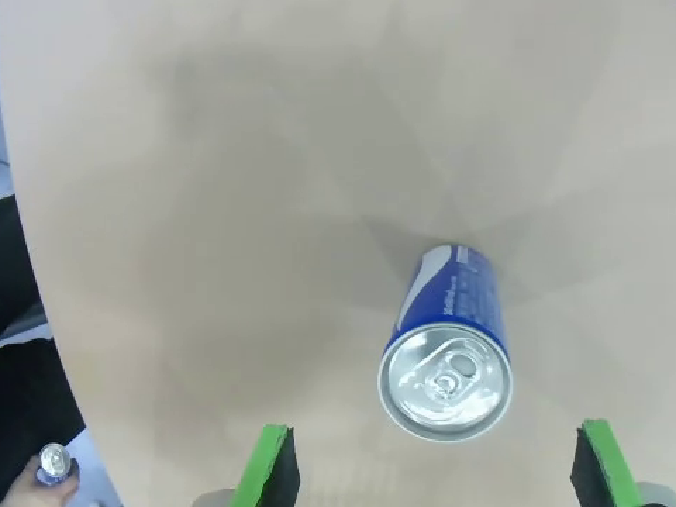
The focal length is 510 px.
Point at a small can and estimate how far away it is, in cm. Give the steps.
Pixel: (444, 366)
Endpoints: (389, 342), (504, 342)
Size in the image = 504 - 389 = 115 px
True size ≈ 4.3 cm
Depth = focal length × true size / size in the image = 510 × 4.3 / 115 = 19.1 cm
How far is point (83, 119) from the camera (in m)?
0.309
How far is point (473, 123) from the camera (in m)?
0.283
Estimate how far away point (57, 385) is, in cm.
69.9
